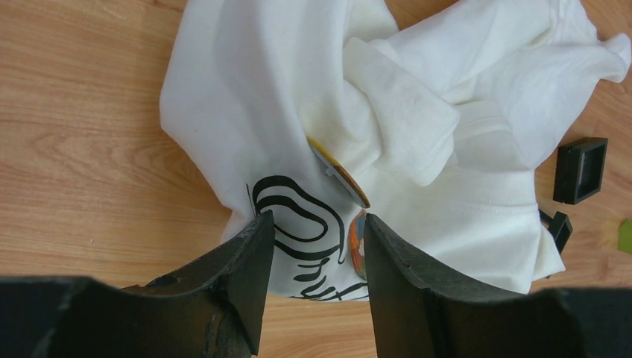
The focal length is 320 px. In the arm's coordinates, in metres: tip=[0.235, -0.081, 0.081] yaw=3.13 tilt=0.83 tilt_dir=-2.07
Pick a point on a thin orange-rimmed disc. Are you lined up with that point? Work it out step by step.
Thin orange-rimmed disc: pixel (336, 171)
Going straight down, the gripper lands at: (318, 219)
Gap right in the picture ≈ 0.006 m
Gap up in the picture ≈ 0.022 m
Picture right, in the arm's axes = (cos(yaw), sin(yaw)) = (cos(3.13), sin(3.13)) = (-1.000, 0.012)
Picture up, in the arm's axes = (-sin(yaw), cos(yaw)) = (-0.012, -1.000)
Move = gap right * picture right + gap up * picture up = 0.006 * (-1.000, 0.012) + 0.022 * (-0.012, -1.000) = (-0.006, -0.022) m
Target = tip + move = (0.235, -0.081) + (-0.006, -0.022) = (0.229, -0.103) m
Length of the move = sqrt((-0.006)^2 + (-0.022)^2) = 0.023 m
Lined up (within 0.02 m)? 0.023 >= 0.02, so no
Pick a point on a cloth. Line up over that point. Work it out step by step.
Cloth: pixel (440, 104)
Going straight down, the gripper lands at: (318, 219)
Gap right in the picture ≈ 0.069 m
Gap up in the picture ≈ 0.055 m
Picture right, in the arm's axes = (cos(yaw), sin(yaw)) = (cos(3.13), sin(3.13)) = (-1.000, 0.012)
Picture up, in the arm's axes = (-sin(yaw), cos(yaw)) = (-0.012, -1.000)
Move = gap right * picture right + gap up * picture up = 0.069 * (-1.000, 0.012) + 0.055 * (-0.012, -1.000) = (-0.070, -0.054) m
Target = tip + move = (0.235, -0.081) + (-0.070, -0.054) = (0.165, -0.135) m
Length of the move = sqrt((-0.070)^2 + (-0.054)^2) = 0.088 m
Lined up to begin with (within 0.02 m)? 0.088 >= 0.02, so no
